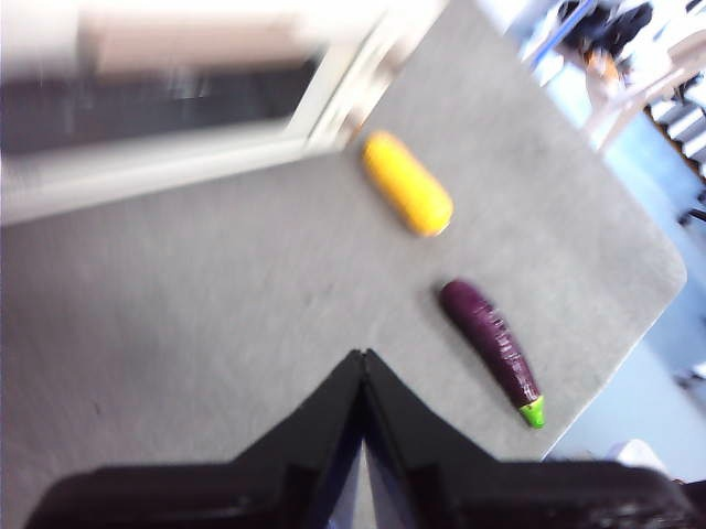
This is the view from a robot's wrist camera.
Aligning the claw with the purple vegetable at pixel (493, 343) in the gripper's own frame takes 0.134 metres to the right and 0.182 metres down.
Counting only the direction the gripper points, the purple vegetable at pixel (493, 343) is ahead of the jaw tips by 0.345 metres.
